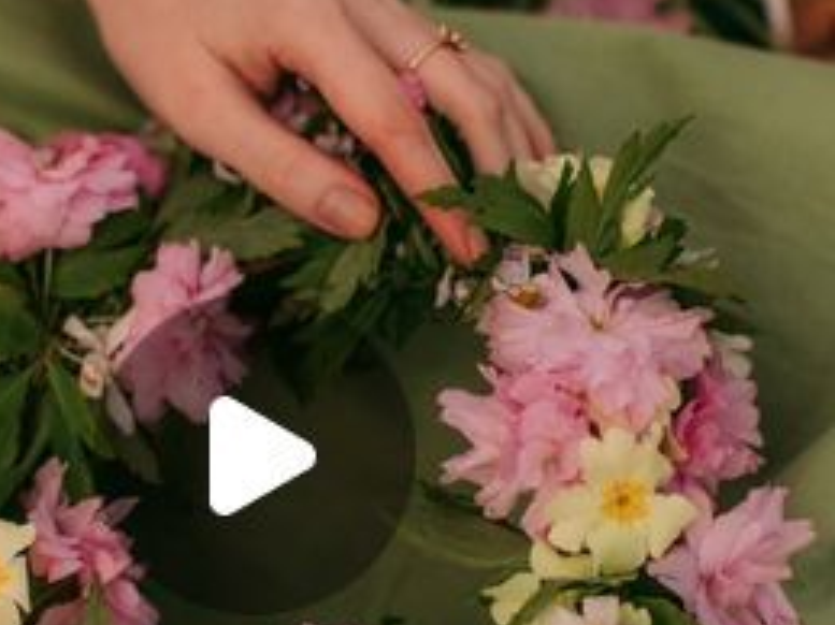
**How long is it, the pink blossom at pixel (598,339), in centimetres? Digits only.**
6.7

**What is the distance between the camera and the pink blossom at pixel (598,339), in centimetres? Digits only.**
106.5

